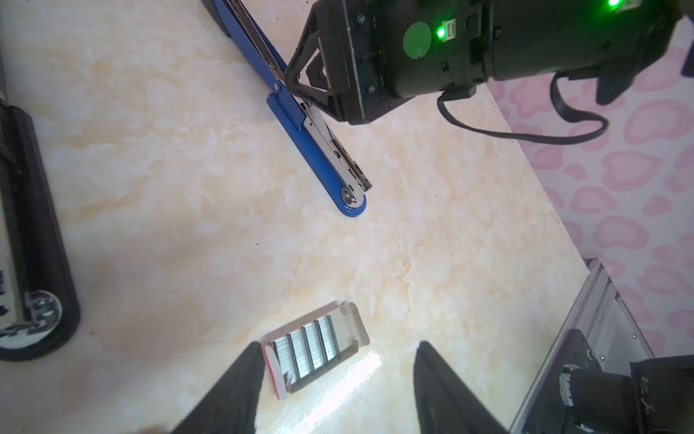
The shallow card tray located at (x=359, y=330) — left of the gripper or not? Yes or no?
No.
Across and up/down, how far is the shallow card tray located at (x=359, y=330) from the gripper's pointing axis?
It's 0.020 m right and 0.097 m down in the gripper's frame.
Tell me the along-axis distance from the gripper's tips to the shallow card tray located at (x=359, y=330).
The shallow card tray located at (x=359, y=330): 0.091 m.
